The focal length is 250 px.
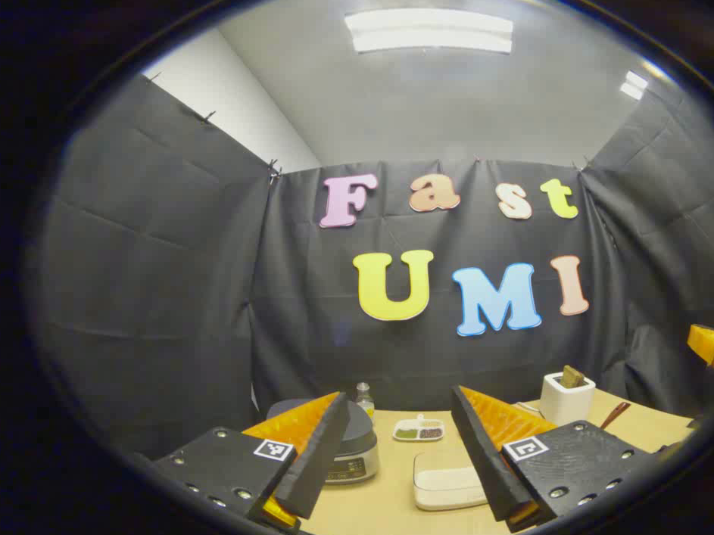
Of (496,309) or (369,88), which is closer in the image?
(496,309)

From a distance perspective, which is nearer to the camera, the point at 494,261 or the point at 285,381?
the point at 494,261

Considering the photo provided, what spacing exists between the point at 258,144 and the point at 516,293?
2.53m

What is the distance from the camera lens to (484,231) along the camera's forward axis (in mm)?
988

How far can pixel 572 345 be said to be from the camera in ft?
2.34

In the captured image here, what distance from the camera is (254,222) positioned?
1295 millimetres

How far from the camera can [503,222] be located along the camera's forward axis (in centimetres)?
97.0

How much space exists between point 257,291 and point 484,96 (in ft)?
9.37

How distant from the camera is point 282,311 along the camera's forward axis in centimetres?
112.2

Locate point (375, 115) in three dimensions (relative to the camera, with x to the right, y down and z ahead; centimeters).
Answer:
(11.8, -203.9, 233.8)

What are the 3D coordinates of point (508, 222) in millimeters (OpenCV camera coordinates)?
(703, -247, 961)

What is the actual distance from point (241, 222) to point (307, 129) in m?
2.30

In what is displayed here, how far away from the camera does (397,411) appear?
0.86 m

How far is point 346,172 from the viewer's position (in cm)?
135.0

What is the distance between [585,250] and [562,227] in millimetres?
181

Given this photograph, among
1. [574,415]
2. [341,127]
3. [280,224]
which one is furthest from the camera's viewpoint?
[341,127]

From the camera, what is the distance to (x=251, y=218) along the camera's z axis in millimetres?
1279
